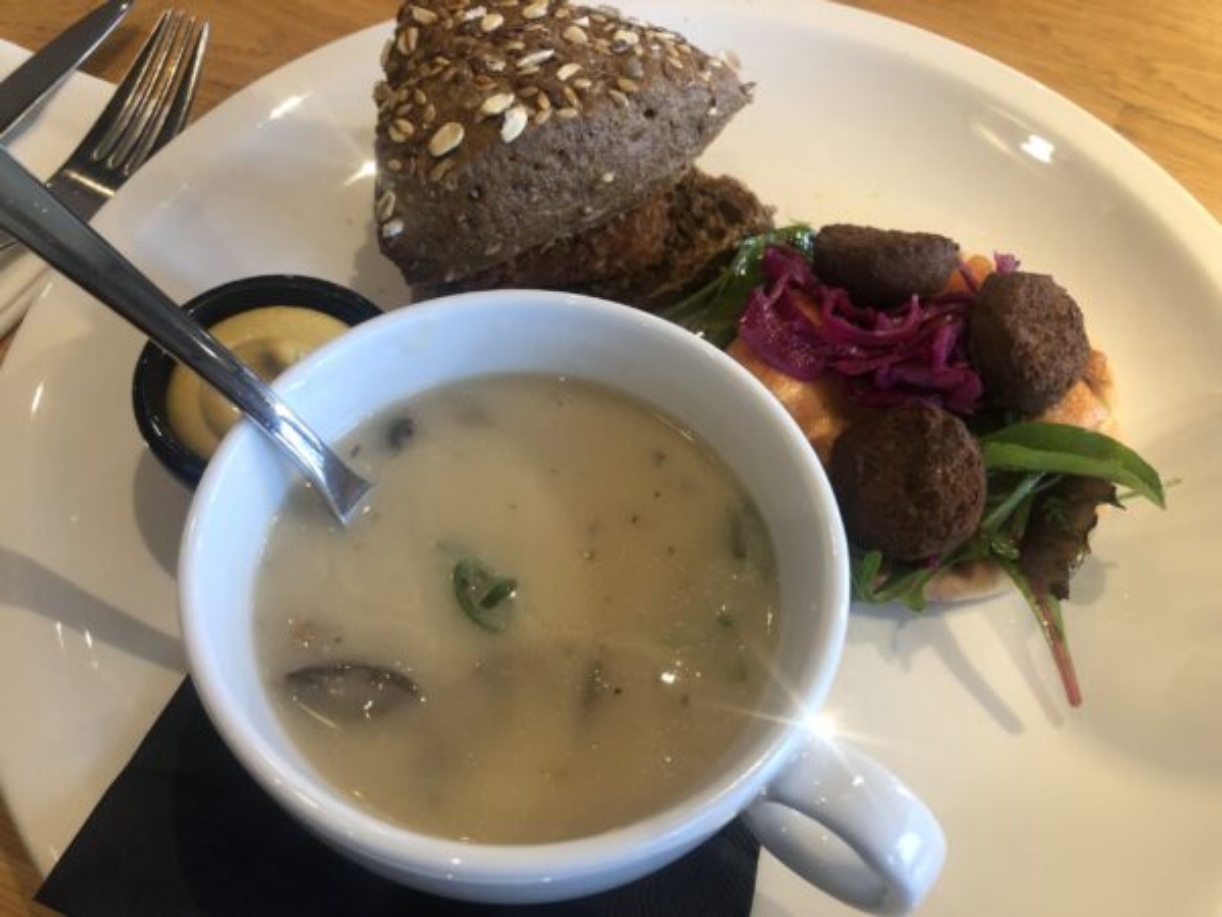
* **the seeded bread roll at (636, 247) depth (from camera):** 0.424 m
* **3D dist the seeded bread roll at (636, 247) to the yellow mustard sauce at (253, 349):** 0.098 m
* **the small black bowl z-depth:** 0.394 m
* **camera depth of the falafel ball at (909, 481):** 0.387 m
